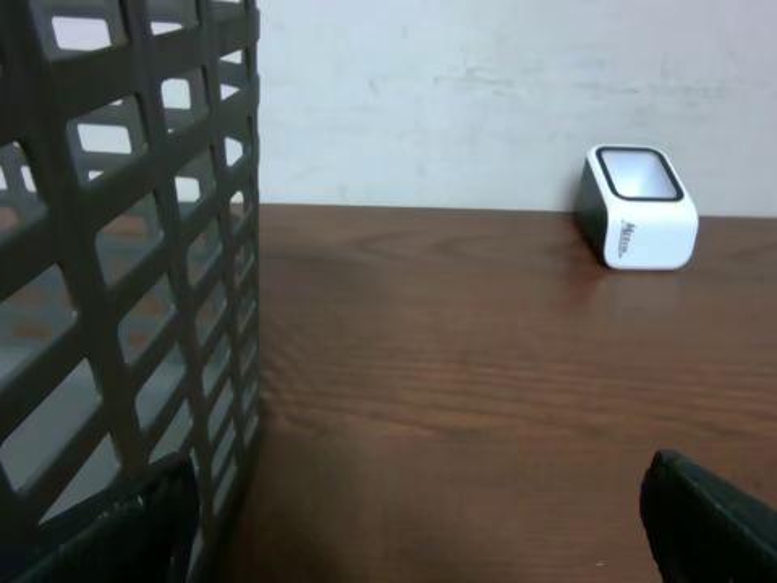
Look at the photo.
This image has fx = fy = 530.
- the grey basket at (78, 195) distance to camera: 10.1 cm
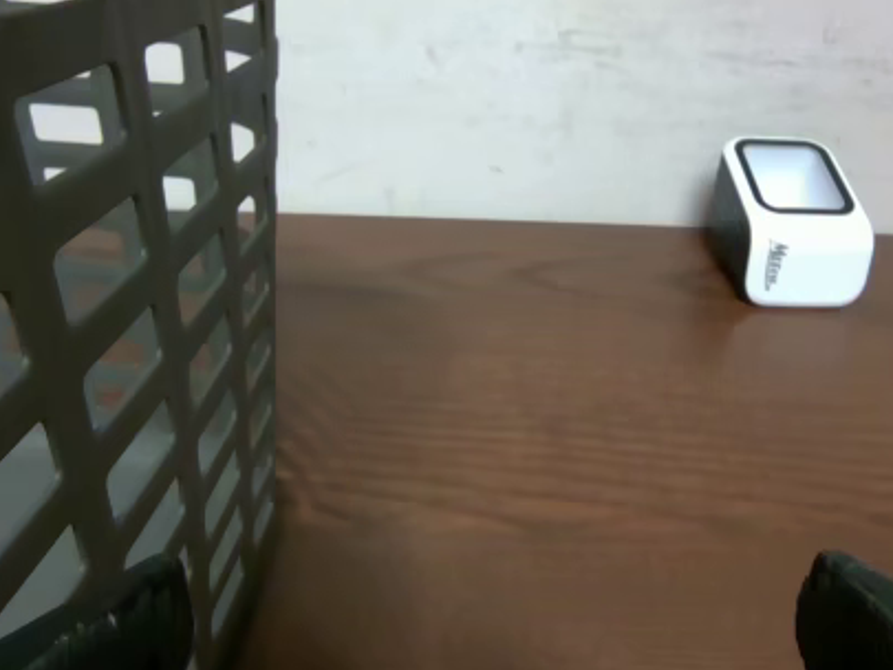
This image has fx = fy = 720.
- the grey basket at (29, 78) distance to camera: 9.7 cm
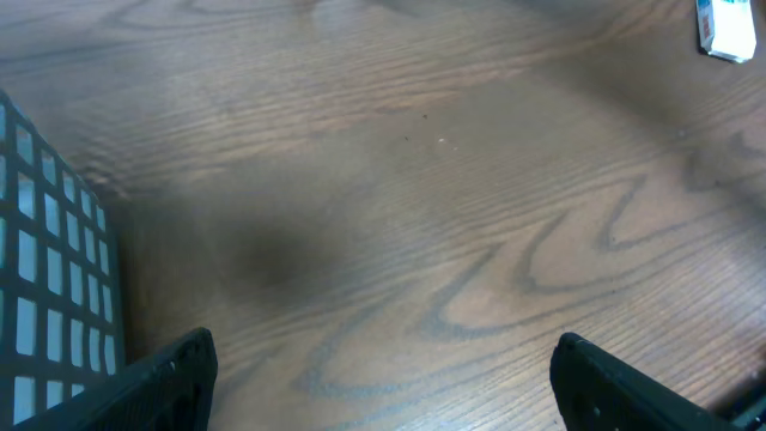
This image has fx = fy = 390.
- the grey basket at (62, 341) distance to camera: 20.2 cm
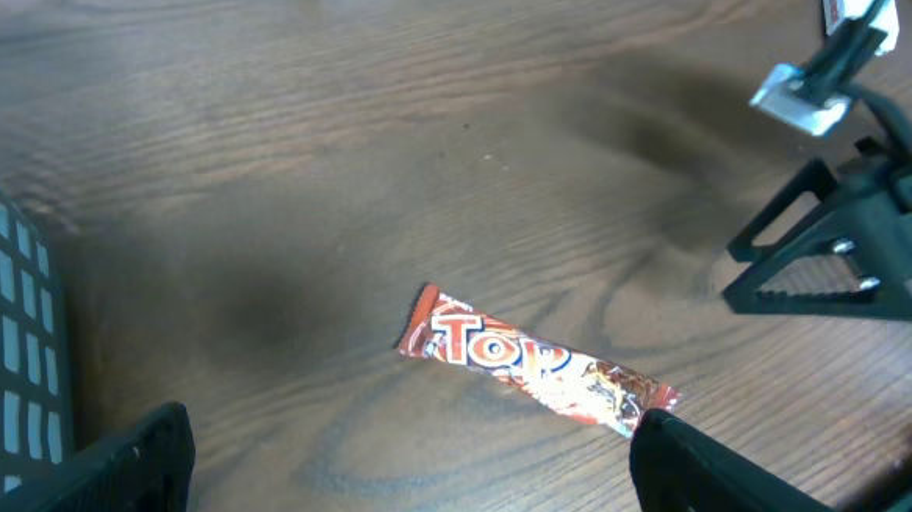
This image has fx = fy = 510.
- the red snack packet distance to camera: 34.6 cm
